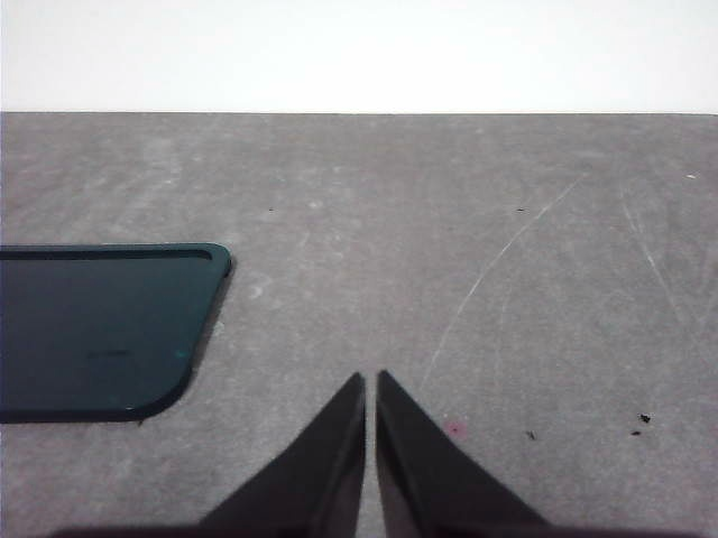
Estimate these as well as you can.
Depth-wise, the surface at (229, 430) or the surface at (281, 252): which comes first?
the surface at (229, 430)
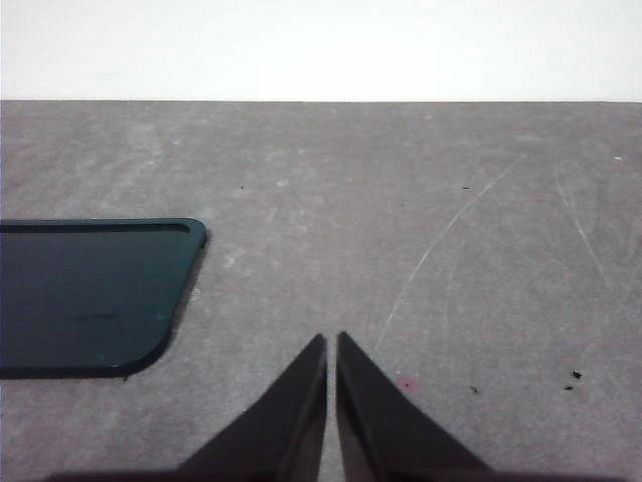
Depth-wise, the surface at (378, 248) or the surface at (159, 339): which comes first?
the surface at (159, 339)
